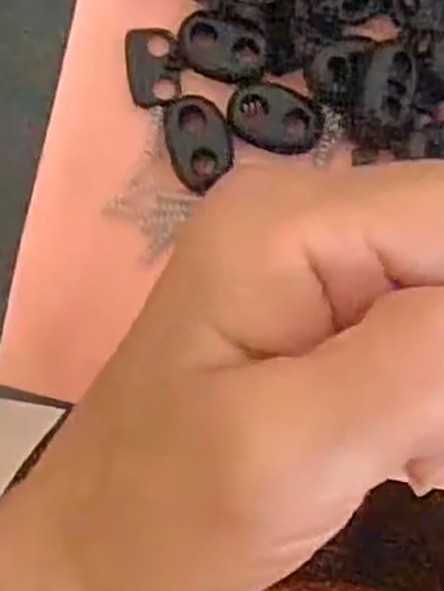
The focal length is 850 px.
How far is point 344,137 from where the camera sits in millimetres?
201

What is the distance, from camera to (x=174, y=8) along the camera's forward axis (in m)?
0.202

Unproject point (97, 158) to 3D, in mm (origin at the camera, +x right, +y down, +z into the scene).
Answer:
(-28, -31, 199)

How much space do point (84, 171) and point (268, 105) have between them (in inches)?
1.78

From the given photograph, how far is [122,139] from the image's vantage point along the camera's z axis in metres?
0.201

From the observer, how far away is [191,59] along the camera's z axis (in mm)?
202

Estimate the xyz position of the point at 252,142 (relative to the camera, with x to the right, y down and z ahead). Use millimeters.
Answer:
(7, -36, 201)

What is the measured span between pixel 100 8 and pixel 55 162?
3.8cm

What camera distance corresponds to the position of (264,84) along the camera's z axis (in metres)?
0.199

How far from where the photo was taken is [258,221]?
127 mm

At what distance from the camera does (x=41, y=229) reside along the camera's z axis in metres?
0.196

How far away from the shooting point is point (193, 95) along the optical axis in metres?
0.202

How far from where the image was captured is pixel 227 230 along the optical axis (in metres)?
0.128

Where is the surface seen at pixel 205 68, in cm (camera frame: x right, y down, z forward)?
(-0.4, -5.3, 20.2)
